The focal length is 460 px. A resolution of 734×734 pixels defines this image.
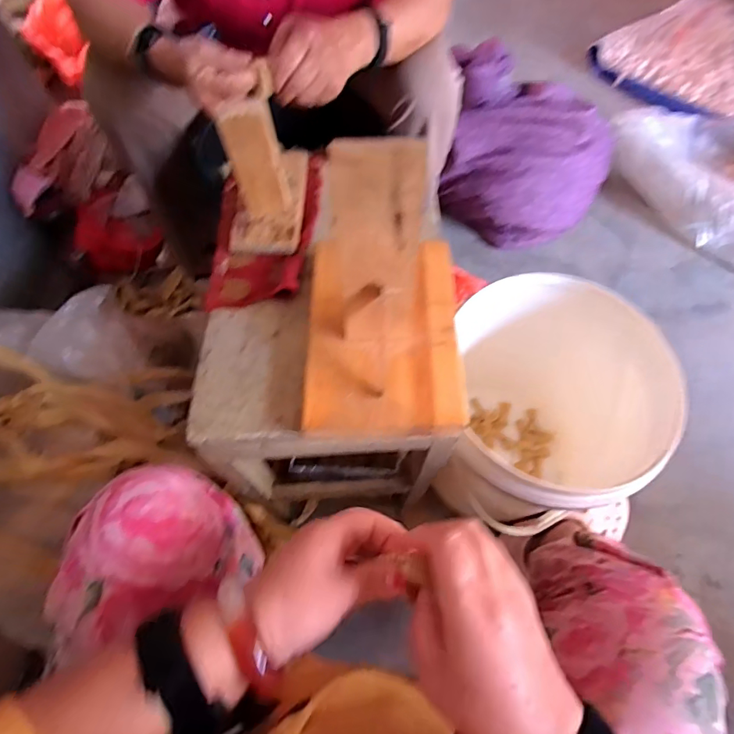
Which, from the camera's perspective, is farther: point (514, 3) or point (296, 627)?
point (514, 3)

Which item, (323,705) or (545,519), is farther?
(545,519)

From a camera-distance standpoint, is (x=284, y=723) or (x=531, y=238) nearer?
(x=284, y=723)

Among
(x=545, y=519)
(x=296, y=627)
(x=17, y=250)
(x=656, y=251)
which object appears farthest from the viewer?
(x=656, y=251)

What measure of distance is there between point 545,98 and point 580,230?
351 millimetres

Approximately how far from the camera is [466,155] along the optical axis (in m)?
0.981

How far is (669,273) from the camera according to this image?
107.4cm

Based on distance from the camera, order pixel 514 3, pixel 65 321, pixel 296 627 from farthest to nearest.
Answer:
pixel 514 3 → pixel 65 321 → pixel 296 627

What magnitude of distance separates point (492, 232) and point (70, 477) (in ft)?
3.110

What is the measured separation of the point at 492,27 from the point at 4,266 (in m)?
1.513

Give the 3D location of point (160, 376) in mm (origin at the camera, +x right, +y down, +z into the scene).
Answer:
(-309, 13, 681)

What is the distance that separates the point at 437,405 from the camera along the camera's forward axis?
394 mm

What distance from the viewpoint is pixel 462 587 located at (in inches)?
10.12

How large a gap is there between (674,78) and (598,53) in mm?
241

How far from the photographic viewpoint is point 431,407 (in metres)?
0.393

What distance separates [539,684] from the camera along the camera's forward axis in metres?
0.248

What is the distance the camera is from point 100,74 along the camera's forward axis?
62.0 centimetres

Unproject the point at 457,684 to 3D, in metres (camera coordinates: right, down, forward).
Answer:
(0.049, 0.171, 0.245)

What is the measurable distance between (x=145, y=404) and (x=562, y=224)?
94.6 cm

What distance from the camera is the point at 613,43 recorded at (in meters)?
1.361

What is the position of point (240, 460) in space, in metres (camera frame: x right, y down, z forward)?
(-0.133, 0.099, 0.480)

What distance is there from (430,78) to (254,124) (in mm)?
393

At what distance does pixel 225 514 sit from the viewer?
40.9cm
